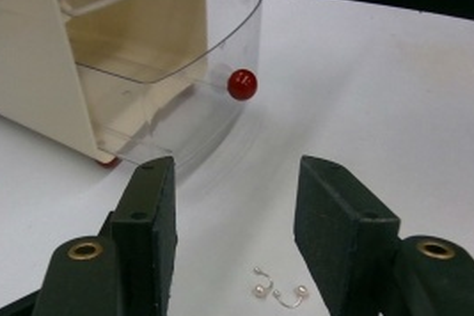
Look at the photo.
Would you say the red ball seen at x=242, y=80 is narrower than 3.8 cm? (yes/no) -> Yes.
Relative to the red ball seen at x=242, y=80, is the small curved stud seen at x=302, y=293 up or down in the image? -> Down.
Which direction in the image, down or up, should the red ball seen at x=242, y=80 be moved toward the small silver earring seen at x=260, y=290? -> Down.
